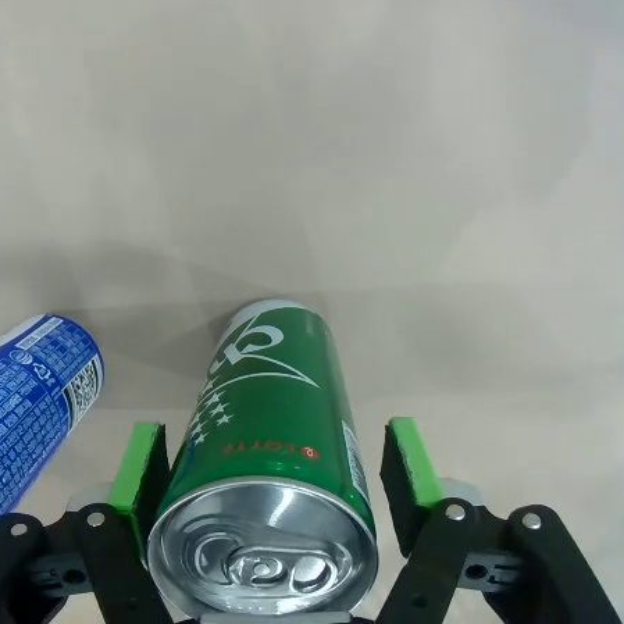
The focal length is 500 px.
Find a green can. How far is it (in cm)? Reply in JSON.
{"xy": [264, 527], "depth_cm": 9.6}
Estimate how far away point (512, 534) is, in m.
0.086
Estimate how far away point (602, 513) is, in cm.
23.8
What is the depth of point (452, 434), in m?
0.230
